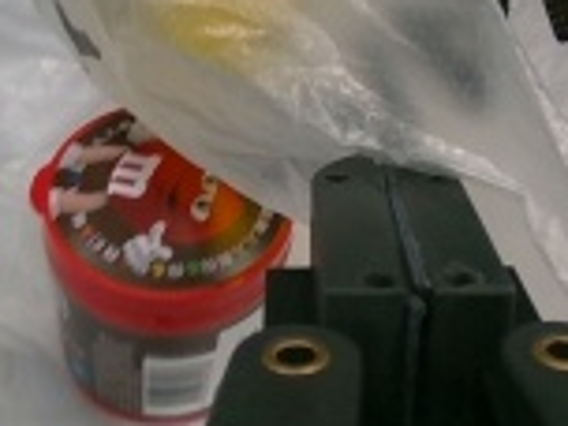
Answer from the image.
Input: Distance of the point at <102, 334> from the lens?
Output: around 8.3 in
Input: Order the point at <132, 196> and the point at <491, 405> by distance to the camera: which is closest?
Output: the point at <491, 405>
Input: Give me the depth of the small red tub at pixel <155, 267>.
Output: around 7.6 in
